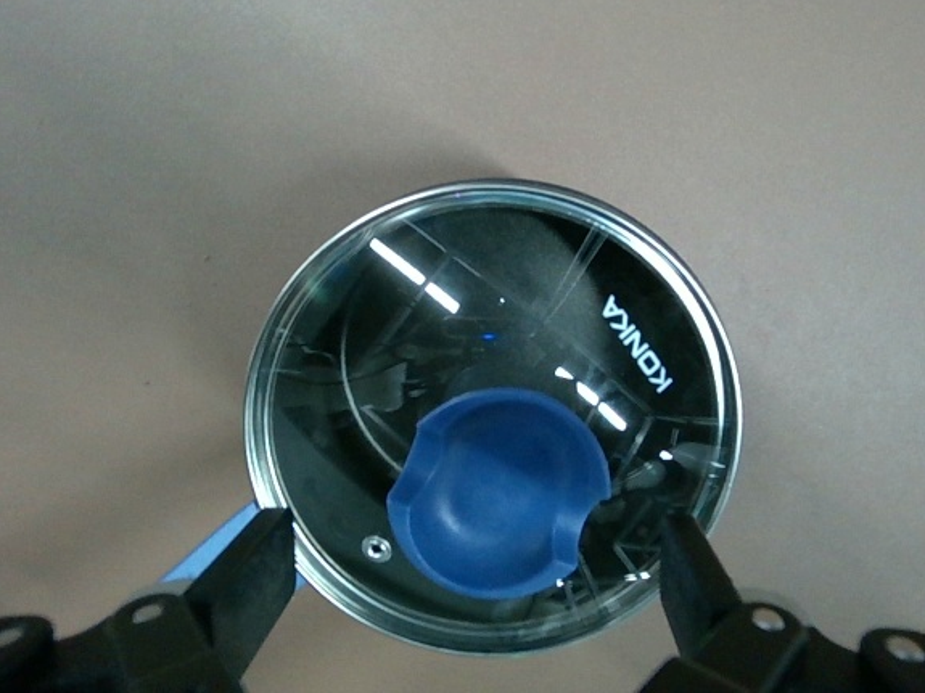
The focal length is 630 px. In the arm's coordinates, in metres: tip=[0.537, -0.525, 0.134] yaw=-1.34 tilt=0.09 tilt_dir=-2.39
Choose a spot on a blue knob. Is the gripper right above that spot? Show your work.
Blue knob: pixel (501, 484)
Spot straight below the gripper: (479, 531)
Offset right in the picture ≈ 0.006 m
Offset up in the picture ≈ 0.012 m
Picture right, in the arm's axes = (cos(yaw), sin(yaw)) = (cos(-1.34), sin(-1.34)) = (0.229, -0.973)
Picture up, in the arm's axes = (-sin(yaw), cos(yaw)) = (0.973, 0.229)
Move = offset right × picture right + offset up × picture up = 0.006 × (0.229, -0.973) + 0.012 × (0.973, 0.229) = (0.013, -0.003) m
Target = tip + move = (0.537, -0.525) + (0.013, -0.003) = (0.550, -0.528) m
Distance to move = √(0.013² + (-0.003)²) = 0.013 m
Lined up (within 0.02 m)? 0.013 < 0.02, so yes
